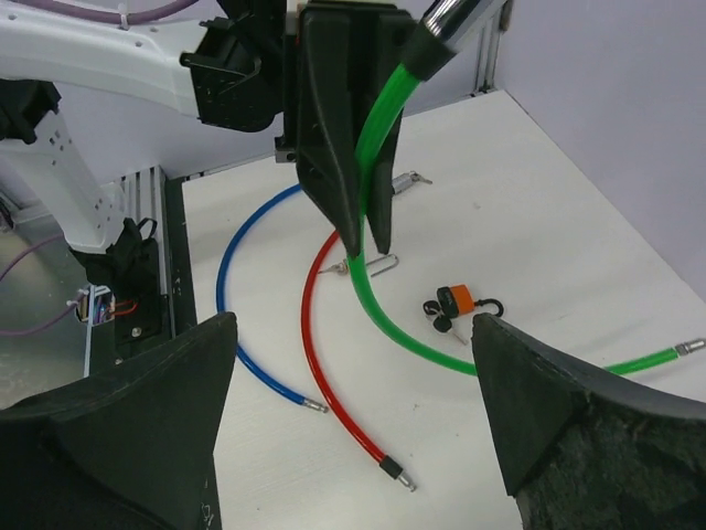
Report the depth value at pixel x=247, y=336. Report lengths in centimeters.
64.0 cm.
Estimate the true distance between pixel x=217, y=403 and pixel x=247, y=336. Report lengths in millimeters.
530 mm.
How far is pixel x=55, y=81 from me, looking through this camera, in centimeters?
35.3 cm.
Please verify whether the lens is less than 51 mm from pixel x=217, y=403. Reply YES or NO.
NO.
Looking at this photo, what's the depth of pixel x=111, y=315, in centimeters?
68.5 cm.
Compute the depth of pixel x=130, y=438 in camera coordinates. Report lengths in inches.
3.1 in.
